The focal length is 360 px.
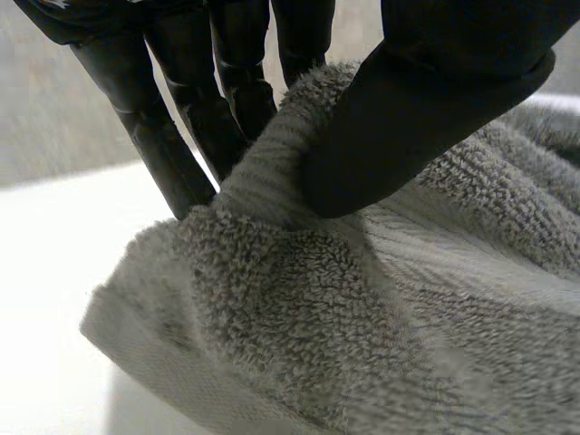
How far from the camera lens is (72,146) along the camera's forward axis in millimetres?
585

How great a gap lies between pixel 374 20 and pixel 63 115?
590 mm

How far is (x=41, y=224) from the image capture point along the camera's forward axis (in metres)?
0.415

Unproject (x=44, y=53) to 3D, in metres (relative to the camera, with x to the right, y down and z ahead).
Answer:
(-0.368, -0.250, 0.528)

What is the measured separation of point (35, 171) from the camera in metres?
0.578

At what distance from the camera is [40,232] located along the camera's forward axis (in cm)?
39.5

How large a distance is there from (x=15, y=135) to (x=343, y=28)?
595 millimetres

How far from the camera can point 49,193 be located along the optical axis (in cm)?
52.0

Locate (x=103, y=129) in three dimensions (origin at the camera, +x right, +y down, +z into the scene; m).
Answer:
(-0.314, -0.154, 0.593)

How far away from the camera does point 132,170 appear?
580 mm

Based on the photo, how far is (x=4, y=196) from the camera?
528 millimetres

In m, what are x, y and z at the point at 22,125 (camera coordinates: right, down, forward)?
(-0.419, -0.148, 0.550)

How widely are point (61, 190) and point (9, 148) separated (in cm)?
12.7

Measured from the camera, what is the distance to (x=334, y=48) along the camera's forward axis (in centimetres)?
68.4

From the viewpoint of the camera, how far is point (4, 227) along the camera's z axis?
411 mm
